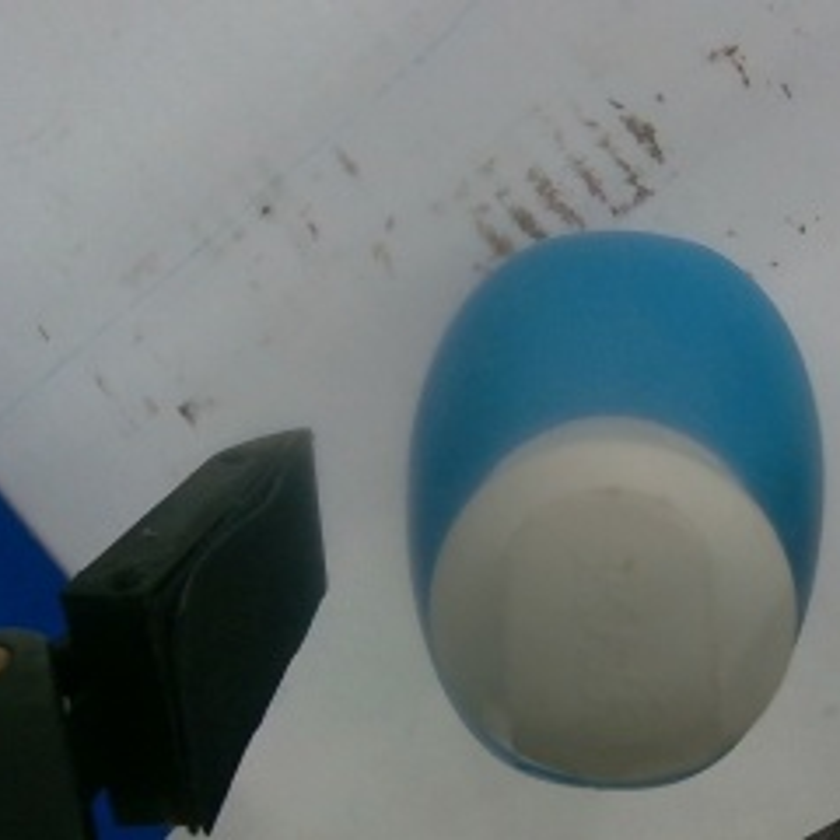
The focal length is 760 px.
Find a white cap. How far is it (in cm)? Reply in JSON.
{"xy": [614, 603], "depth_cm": 5.8}
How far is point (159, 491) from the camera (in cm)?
27.4
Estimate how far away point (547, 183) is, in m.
0.242
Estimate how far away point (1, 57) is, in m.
0.248
